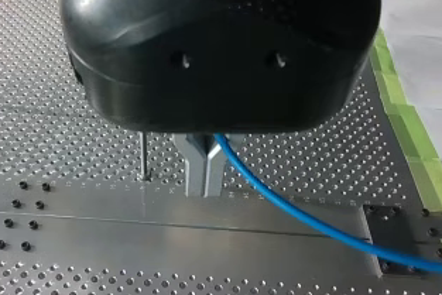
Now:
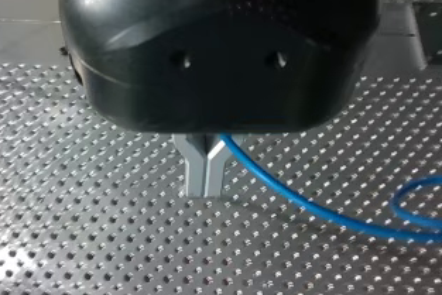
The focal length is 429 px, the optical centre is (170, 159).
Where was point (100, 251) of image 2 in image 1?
out of view
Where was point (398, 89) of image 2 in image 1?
out of view
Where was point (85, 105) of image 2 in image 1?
out of view
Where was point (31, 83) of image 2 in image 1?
out of view
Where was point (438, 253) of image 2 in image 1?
out of view
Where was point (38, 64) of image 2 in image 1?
out of view
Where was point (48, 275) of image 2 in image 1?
out of view
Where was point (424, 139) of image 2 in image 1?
out of view
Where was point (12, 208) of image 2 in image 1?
out of view
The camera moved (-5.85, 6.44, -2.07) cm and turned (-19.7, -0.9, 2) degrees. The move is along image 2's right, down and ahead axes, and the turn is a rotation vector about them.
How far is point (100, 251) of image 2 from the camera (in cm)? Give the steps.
Same point in image 1: out of view, so can't triangulate
Depth by eye ≈ 44.5 cm
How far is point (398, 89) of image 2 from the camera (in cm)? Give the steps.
Same point in image 1: out of view, so can't triangulate
Depth by eye ≈ 52.0 cm
